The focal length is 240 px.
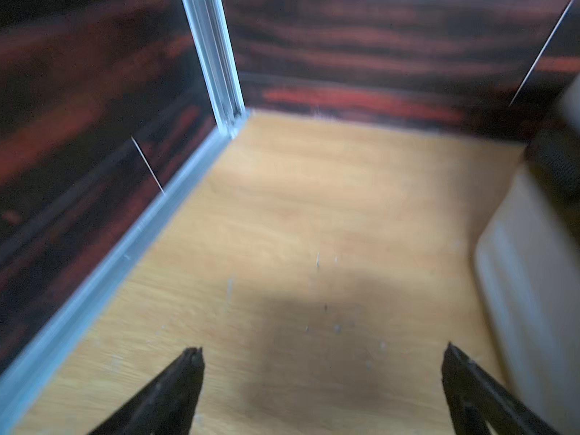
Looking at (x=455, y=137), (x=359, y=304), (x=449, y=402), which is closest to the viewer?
(x=449, y=402)

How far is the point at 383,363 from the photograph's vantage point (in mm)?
181

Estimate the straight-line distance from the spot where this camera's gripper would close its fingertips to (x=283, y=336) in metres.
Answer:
0.112

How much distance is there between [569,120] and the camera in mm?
135

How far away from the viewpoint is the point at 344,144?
36.8 cm

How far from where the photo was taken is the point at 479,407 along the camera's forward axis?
2.66 inches

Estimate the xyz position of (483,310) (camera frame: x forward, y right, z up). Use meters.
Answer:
(0.198, 0.169, -0.076)

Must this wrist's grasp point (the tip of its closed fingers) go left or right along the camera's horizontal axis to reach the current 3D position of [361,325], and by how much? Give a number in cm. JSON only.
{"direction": "right", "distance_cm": 5.2}

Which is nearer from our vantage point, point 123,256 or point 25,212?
point 25,212

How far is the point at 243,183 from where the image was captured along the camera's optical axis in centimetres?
32.2

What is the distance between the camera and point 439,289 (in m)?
0.212

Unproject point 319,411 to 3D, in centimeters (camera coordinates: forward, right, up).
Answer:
(16.7, 2.1, -12.6)

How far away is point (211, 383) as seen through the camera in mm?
183

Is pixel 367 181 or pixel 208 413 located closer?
pixel 208 413

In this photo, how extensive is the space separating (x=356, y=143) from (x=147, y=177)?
0.294 metres

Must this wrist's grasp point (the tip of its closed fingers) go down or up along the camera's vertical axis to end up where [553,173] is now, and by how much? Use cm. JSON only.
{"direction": "up", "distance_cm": 7.7}

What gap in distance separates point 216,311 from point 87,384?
9.6 cm

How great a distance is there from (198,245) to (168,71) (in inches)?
9.14

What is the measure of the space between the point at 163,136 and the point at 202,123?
79 millimetres

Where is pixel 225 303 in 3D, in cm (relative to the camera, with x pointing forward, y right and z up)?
(22.0, -5.6, -7.1)

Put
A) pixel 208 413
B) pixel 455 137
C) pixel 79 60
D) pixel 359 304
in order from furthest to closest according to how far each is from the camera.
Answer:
1. pixel 455 137
2. pixel 79 60
3. pixel 359 304
4. pixel 208 413

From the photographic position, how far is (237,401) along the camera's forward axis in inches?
6.88

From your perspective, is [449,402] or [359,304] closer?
[449,402]

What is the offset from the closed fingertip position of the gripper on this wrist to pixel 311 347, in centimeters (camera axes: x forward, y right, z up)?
(9.8, 0.9, -4.6)

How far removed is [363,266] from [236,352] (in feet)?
0.431

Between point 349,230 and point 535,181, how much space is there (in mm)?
155

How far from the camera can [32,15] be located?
21.1 centimetres
